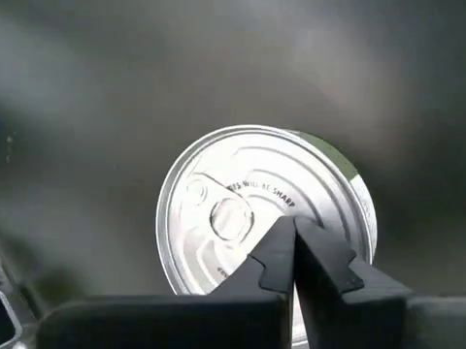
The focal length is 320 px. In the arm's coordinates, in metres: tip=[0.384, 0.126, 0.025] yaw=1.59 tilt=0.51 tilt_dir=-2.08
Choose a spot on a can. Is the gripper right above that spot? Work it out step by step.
Can: at (257, 174)
Where the gripper would land: (323, 209)
Error right in the picture ≈ -0.016 m
Error up in the picture ≈ 0.018 m
Picture right, in the arm's axes = (cos(yaw), sin(yaw)) = (cos(1.59), sin(1.59)) = (-0.019, 1.000)
Picture up, in the arm's axes = (-sin(yaw), cos(yaw)) = (-1.000, -0.019)
Move = error right × picture right + error up × picture up = -0.016 × (-0.019, 1.000) + 0.018 × (-1.000, -0.019) = (-0.018, -0.016) m
Goal = tip + move = (0.384, 0.126) + (-0.018, -0.016) = (0.366, 0.110) m
Distance to move = √((-0.018)² + (-0.016)²) = 0.024 m
Lined up (within 0.02 m)? 0.024 ≥ 0.02, so no
